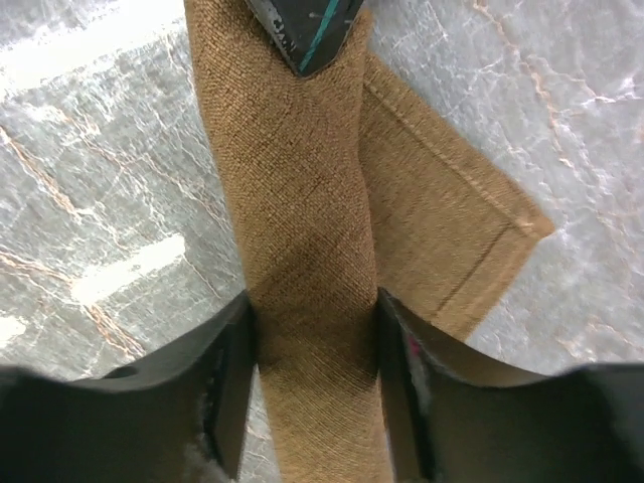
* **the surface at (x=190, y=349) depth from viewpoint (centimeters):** 9
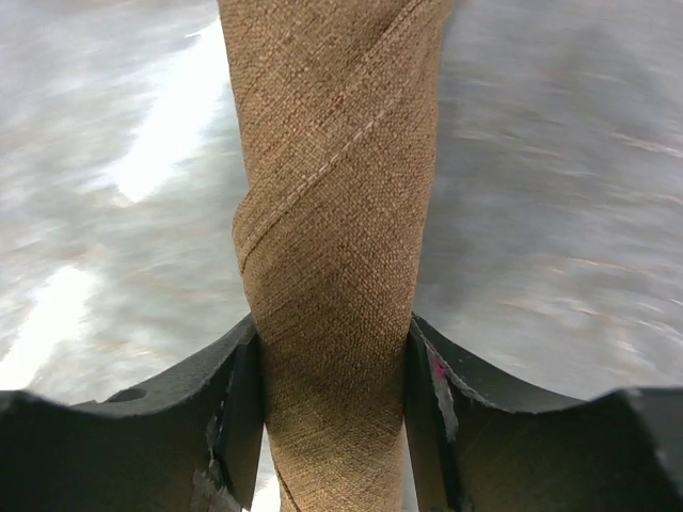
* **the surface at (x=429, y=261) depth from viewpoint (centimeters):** 14
